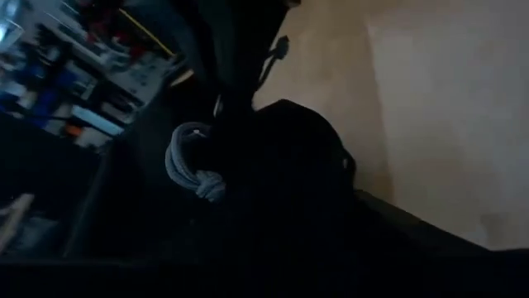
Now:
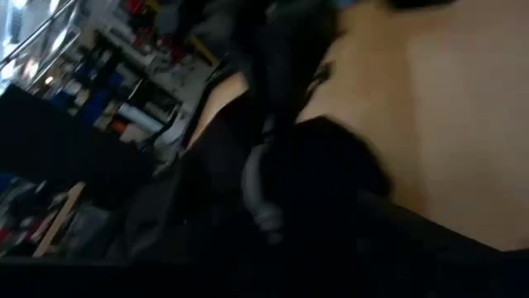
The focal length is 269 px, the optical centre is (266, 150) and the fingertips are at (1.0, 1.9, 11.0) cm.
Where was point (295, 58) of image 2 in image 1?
[241, 24]
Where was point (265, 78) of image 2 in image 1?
[213, 53]
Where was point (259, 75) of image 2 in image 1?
[205, 50]
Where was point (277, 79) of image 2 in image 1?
[223, 51]
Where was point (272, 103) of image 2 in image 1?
[222, 82]
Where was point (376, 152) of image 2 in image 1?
[338, 135]
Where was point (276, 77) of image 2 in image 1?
[222, 48]
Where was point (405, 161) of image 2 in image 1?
[367, 144]
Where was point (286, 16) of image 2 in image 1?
out of view
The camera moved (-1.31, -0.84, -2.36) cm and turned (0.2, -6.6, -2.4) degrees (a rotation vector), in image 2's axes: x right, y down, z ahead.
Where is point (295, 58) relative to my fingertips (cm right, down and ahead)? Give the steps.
In image 1: (241, 24)
Lens distortion: small
Corrected for the turn = (241, 24) rotated by (-0.2, 6.6, 2.4) degrees = (277, 25)
Shift in y = 25 - 58 = -33 px
Pixels from centre = 25 - 150 = -125 px
Depth = (focal length × move down - pixels from centre × move ahead) / shift = (269 × (-0.84) - (-125) × (-2.36)) / (-33) = (-225.96 - 295) / (-33) = -520.96 / (-33) = 15.8 cm
Right of the camera = (x - centre x) × depth / focal length = (295 - 266) × 15.8 / 269 = 1.7 cm
Down from the camera = (y - centre y) × depth / focal length = (58 - 150) × 15.8 / 269 = -5.4 cm
Offset = (right, down, depth) - fingertips = (1.7, -5.4, 15.8) - (1.0, 1.9, 11.0) = (0.7, -7.3, 4.8) cm
Between the fingers? no
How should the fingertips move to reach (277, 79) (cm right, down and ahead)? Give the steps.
In image 1: (223, 51)
Lens distortion: small
Corrected for the turn = (223, 51) rotated by (-0.2, 6.6, 2.4) degrees = (258, 52)
Shift in y = 52 - 79 = -27 px
Pixels from centre = 52 - 150 = -98 px
Depth = (focal length × move down - pixels from centre × move ahead) / shift = (269 × (-0.84) - (-98) × (-2.36)) / (-27) = (-225.96 - 231.28) / (-27) = -457.24 / (-27) = 16.9 cm
Right of the camera = (x - centre x) × depth / focal length = (277 - 266) × 16.9 / 269 = 0.7 cm
Down from the camera = (y - centre y) × depth / focal length = (79 - 150) × 16.9 / 269 = -4.5 cm
Offset = (right, down, depth) - fingertips = (0.7, -4.5, 16.9) - (1.0, 1.9, 11.0) = (-0.3, -6.4, 5.9) cm
Between the fingers? no
